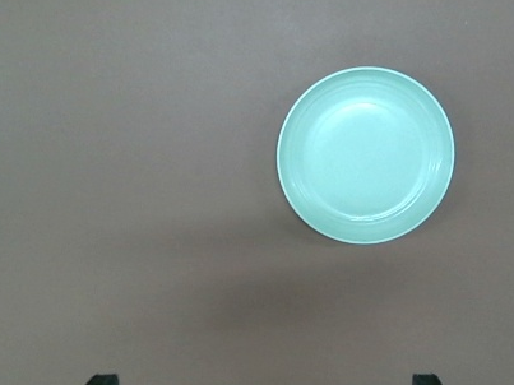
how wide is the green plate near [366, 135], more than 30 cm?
No
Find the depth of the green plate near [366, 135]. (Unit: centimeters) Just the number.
56.2
